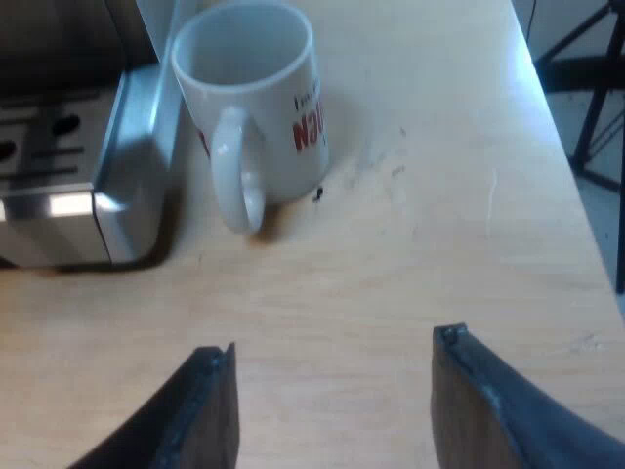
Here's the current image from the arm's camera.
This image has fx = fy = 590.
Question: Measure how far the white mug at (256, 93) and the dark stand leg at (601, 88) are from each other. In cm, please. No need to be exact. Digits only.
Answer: 105

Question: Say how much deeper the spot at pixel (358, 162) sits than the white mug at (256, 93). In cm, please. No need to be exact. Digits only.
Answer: 9

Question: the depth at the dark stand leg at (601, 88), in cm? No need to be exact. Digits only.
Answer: 116

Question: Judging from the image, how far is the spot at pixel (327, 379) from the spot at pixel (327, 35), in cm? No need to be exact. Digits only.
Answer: 30

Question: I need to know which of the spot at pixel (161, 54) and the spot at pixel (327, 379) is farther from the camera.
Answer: spot at pixel (161, 54)

